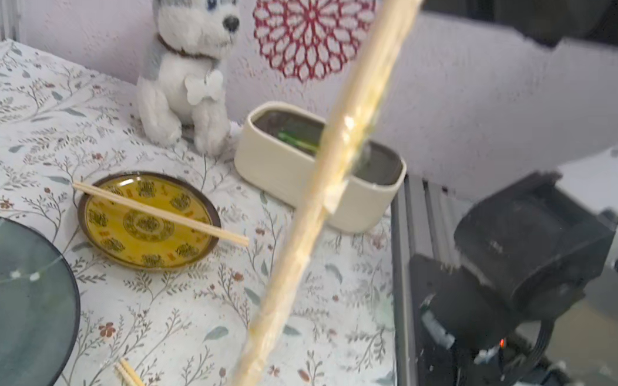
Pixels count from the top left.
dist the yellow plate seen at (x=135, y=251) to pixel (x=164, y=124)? 22.4 cm
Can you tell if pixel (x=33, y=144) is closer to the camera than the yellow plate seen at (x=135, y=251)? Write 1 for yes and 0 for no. 0
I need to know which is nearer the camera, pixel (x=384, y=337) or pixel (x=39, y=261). Pixel (x=39, y=261)
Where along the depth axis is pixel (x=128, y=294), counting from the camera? 31.6 cm
